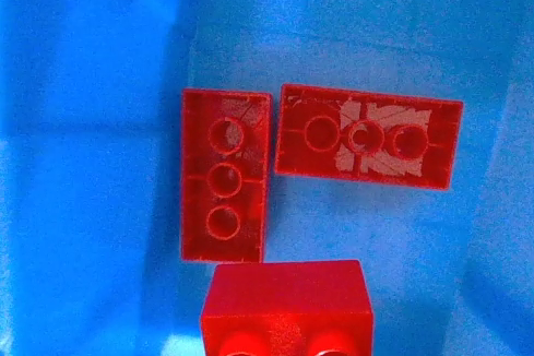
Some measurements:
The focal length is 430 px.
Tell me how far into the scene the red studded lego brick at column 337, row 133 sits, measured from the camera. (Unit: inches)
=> Roughly 6.1 in.
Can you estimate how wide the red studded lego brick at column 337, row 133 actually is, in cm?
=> 3.0 cm
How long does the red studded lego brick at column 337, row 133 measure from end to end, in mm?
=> About 64 mm.
